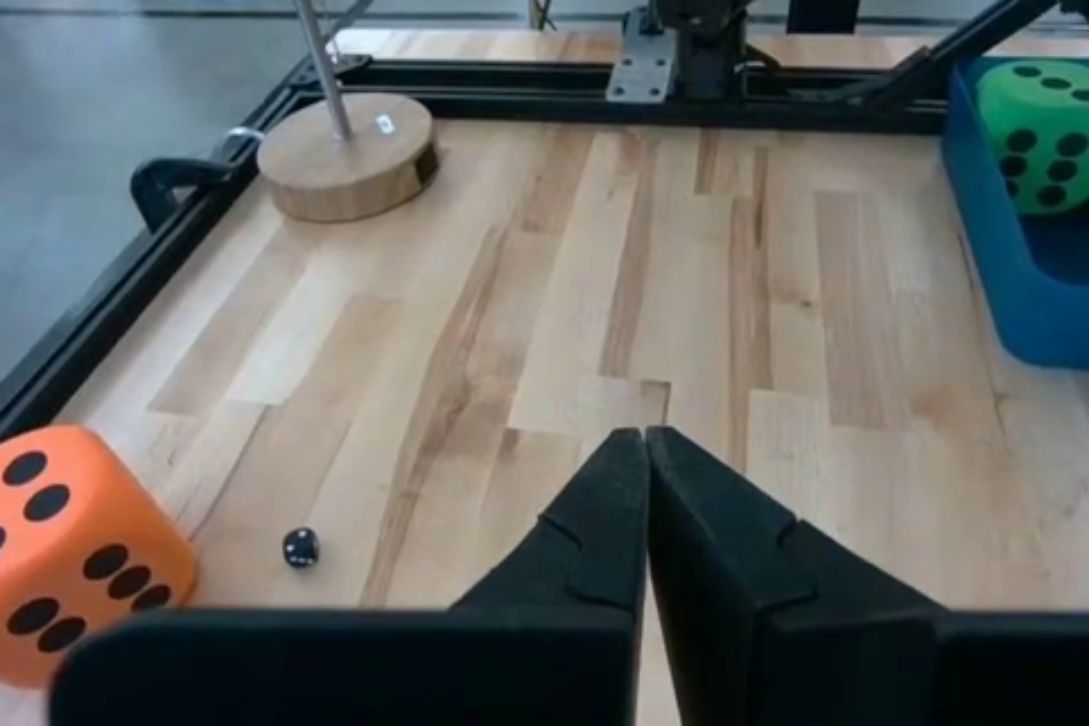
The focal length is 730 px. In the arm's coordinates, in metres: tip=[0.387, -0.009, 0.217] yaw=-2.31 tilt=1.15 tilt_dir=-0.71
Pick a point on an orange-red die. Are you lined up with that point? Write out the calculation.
Orange-red die: at (41, 539)
Spot straight below the gripper: below the picture
Gap right in the picture ≈ -0.231 m
Gap up in the picture ≈ 0.079 m
Picture right, in the arm's axes = (cos(yaw), sin(yaw)) = (cos(-2.31), sin(-2.31)) = (-0.674, -0.739)
Picture up, in the arm's axes = (-sin(yaw), cos(yaw)) = (0.739, -0.674)
Move = gap right × picture right + gap up × picture up = -0.231 × (-0.674, -0.739) + 0.079 × (0.739, -0.674) = (0.214, 0.117) m
Target = tip + move = (0.387, -0.009) + (0.214, 0.117) = (0.601, 0.108) m
Distance to move = √(0.214² + 0.117²) = 0.244 m
Lined up (within 0.02 m)? 0.244 ≥ 0.02, so no
